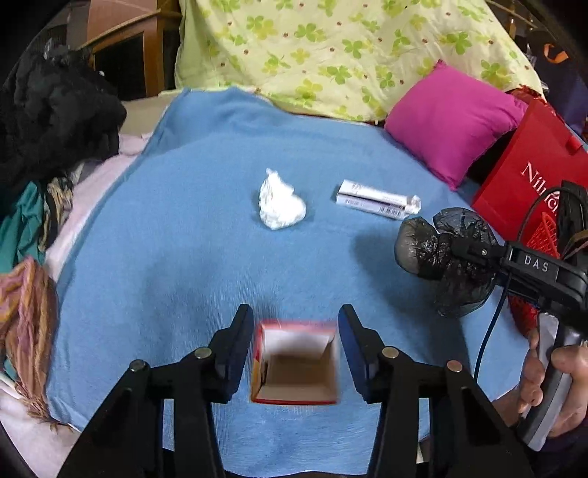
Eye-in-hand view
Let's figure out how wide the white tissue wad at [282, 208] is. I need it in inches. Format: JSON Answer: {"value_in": 2.2}
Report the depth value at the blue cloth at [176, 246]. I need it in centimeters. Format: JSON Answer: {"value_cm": 24.7}
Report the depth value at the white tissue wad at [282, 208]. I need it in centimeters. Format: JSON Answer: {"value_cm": 27.2}
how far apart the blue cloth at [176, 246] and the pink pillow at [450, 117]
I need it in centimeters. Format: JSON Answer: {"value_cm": 63.6}
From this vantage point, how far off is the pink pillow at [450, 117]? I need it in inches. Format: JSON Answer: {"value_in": 15.0}
